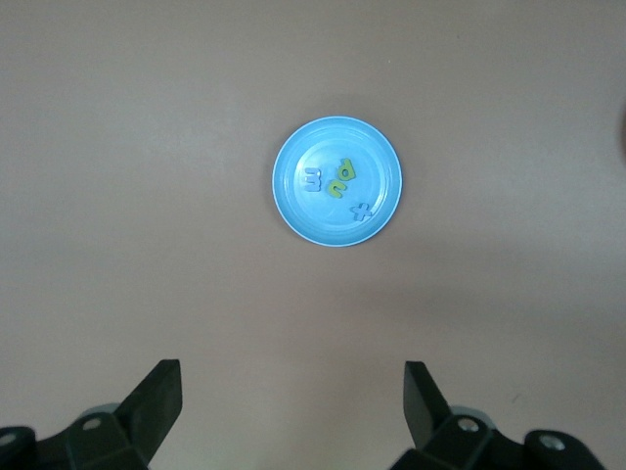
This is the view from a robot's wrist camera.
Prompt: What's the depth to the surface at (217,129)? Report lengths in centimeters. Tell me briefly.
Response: The depth of the surface at (217,129) is 60.1 cm.

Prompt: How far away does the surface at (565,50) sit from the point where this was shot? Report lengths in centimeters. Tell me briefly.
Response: The camera sees the surface at (565,50) at a depth of 57.1 cm.

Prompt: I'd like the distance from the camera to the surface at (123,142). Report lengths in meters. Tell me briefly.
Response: Seen from the camera, the surface at (123,142) lies at a depth of 0.608 m.

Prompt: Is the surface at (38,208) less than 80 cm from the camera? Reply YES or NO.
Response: YES

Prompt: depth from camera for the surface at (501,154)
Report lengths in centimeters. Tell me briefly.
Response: In this image, the depth of the surface at (501,154) is roughly 59.5 cm.

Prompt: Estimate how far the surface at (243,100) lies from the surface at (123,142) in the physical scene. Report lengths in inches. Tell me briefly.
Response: The surface at (123,142) and the surface at (243,100) sit about 8.1 in from each other.

